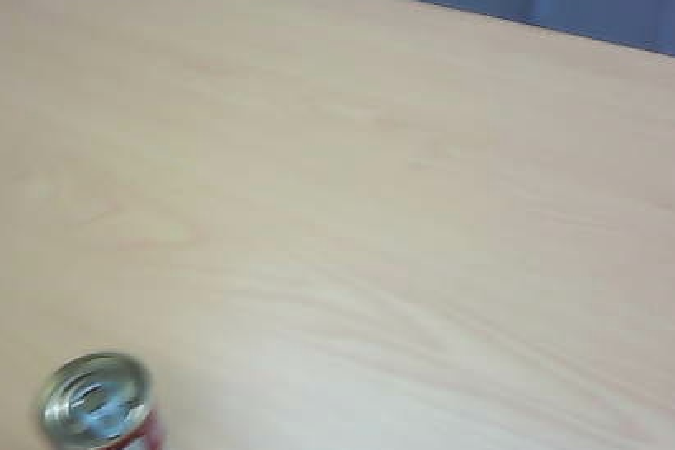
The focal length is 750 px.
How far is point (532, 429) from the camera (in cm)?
39.9
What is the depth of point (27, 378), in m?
0.450
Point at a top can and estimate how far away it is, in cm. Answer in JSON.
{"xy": [96, 401], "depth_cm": 34.4}
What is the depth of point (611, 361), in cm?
42.5
